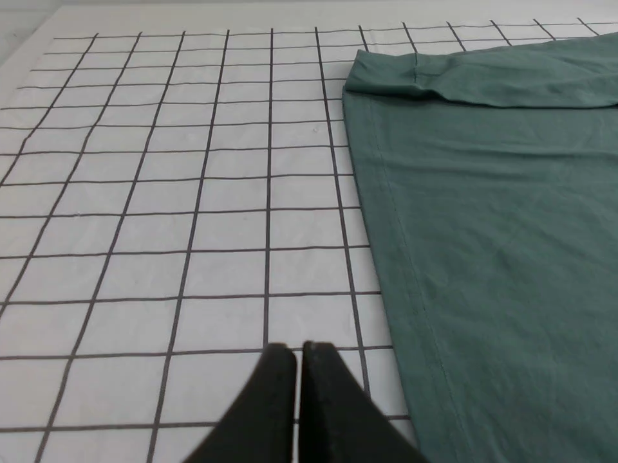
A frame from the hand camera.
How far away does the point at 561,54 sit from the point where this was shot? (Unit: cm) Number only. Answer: 56.9
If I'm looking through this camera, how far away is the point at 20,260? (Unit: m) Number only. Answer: 0.346
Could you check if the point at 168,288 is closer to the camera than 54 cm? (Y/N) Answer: Y
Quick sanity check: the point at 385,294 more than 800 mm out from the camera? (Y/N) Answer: N
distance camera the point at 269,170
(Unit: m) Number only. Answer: 0.423
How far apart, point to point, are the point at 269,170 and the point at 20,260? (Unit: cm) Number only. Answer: 17.6
